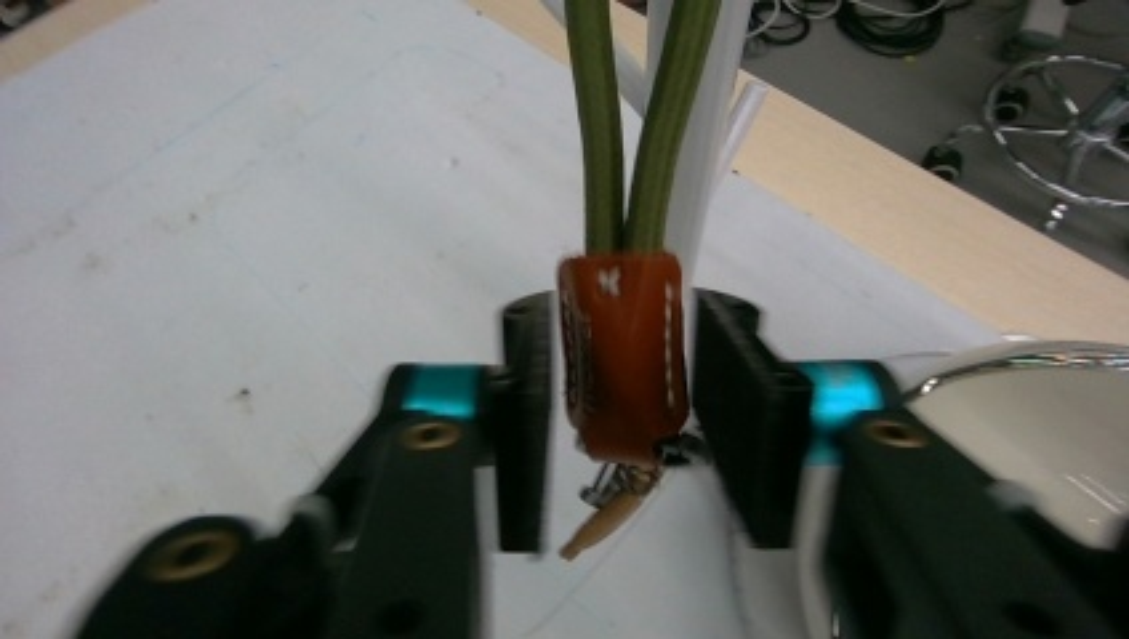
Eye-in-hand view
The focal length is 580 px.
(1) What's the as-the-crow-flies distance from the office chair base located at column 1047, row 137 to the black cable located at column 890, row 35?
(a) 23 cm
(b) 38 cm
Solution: b
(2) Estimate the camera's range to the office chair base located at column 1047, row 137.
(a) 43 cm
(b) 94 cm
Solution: b
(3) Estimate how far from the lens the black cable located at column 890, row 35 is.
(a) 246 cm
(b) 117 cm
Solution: b
